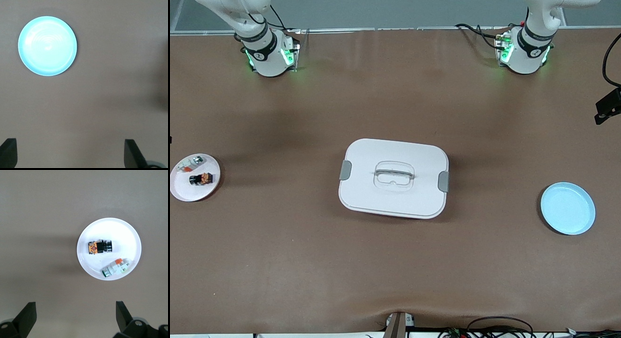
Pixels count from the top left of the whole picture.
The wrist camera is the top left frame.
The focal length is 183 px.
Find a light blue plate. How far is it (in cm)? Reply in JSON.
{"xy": [47, 46], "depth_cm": 58.2}
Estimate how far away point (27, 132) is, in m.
0.633
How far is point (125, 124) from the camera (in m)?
0.624
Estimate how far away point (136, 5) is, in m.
0.566
